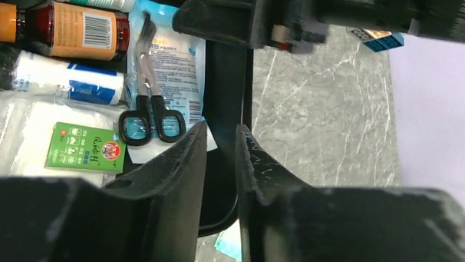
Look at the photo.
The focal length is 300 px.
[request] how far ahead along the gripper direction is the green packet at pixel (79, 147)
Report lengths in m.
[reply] 0.036 meters ahead.
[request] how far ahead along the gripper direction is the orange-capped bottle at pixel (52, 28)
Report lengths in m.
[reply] 0.101 meters ahead.
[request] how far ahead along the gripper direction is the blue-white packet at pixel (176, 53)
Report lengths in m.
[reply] 0.162 meters ahead.
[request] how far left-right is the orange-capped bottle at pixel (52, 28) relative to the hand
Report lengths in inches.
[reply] Approximately 5.3 inches left.
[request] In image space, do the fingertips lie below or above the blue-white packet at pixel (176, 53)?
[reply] The fingertips appear below the blue-white packet at pixel (176, 53) in the photo.
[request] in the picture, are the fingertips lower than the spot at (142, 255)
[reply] No.
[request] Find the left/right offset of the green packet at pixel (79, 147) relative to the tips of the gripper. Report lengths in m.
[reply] Maybe 0.118 meters left.
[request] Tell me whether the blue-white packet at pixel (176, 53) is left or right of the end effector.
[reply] The answer is left.
